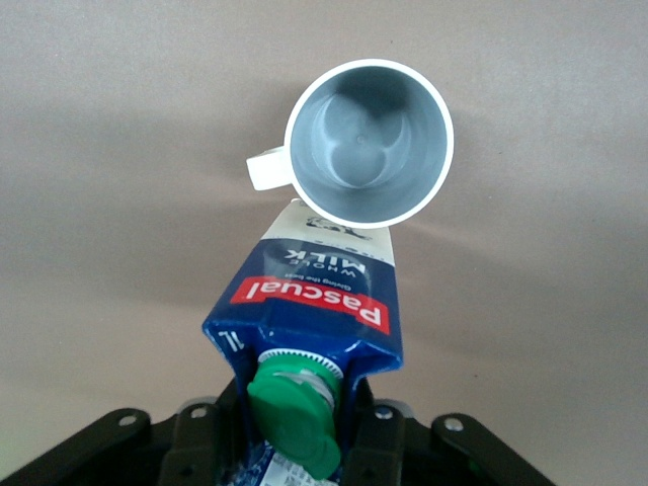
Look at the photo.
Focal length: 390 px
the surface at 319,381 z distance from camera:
12 cm
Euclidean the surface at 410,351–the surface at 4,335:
36 cm
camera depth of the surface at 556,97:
27 cm
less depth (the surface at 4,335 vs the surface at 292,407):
the surface at 292,407
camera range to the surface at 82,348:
35 cm
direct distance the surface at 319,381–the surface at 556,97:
26 cm
